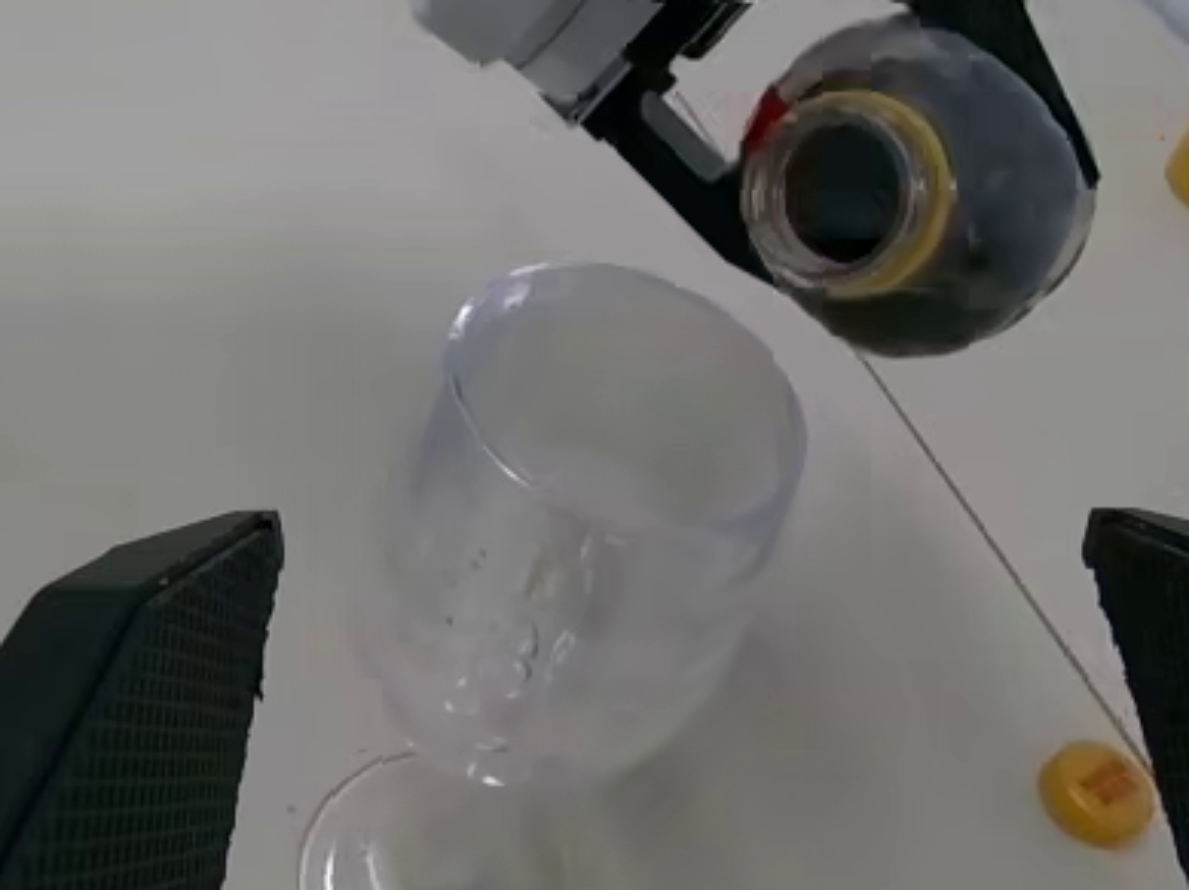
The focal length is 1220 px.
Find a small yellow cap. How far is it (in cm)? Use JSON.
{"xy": [1092, 793], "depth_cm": 34.1}
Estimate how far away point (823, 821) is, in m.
0.329
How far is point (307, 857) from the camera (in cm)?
29.8
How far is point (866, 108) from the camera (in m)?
0.167
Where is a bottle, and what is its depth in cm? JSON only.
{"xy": [918, 209], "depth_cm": 16.8}
